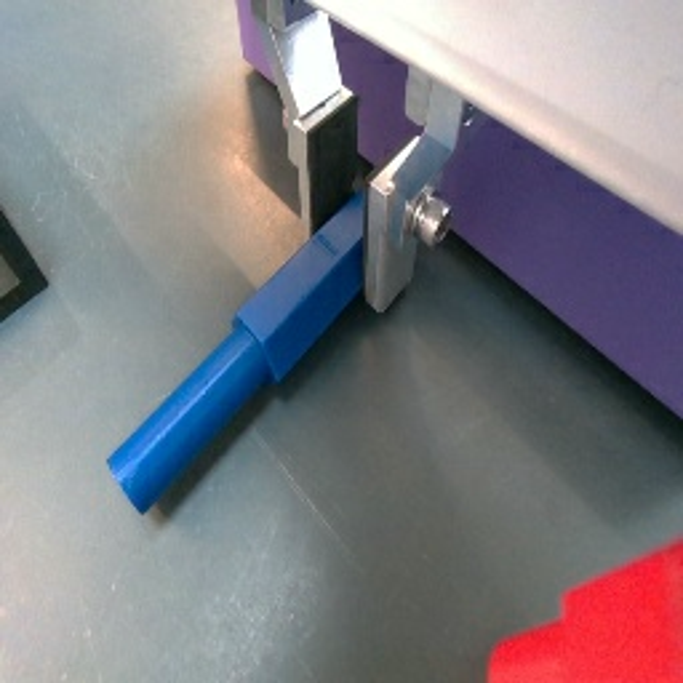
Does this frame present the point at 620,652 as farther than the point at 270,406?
No

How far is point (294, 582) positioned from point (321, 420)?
37 mm

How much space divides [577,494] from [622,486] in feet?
0.05

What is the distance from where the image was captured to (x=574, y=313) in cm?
13.7

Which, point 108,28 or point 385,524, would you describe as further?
point 108,28

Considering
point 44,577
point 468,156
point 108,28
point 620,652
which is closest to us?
point 620,652

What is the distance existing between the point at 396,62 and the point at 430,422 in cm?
9.3

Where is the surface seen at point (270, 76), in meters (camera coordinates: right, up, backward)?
(-0.030, 0.095, -0.198)

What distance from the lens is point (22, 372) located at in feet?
0.45

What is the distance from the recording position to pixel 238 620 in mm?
108

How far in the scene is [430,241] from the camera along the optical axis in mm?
123

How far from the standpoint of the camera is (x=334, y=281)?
0.14 meters

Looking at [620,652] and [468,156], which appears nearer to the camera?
[620,652]

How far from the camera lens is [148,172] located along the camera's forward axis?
0.18m

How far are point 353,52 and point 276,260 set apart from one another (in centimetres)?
6.5

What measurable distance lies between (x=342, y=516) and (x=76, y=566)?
74 millimetres

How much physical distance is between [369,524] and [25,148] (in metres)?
0.19

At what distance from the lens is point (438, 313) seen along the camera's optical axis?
14.9 centimetres

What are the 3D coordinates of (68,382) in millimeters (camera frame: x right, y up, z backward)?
(-88, -10, -136)

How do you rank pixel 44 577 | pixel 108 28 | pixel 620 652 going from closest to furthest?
pixel 620 652
pixel 44 577
pixel 108 28

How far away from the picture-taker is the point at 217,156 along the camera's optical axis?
0.602 feet

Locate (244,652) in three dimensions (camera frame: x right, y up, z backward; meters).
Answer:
(-0.023, -0.059, -0.105)

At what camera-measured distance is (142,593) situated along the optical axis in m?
0.11
